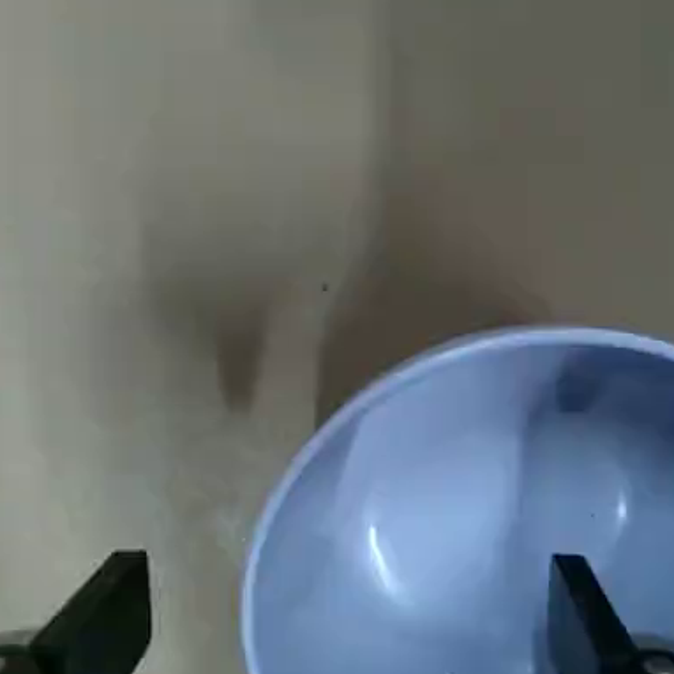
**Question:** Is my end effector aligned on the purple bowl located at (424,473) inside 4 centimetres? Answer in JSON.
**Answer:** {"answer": true}

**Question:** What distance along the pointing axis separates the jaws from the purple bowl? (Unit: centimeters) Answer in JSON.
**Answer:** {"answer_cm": 3.4}

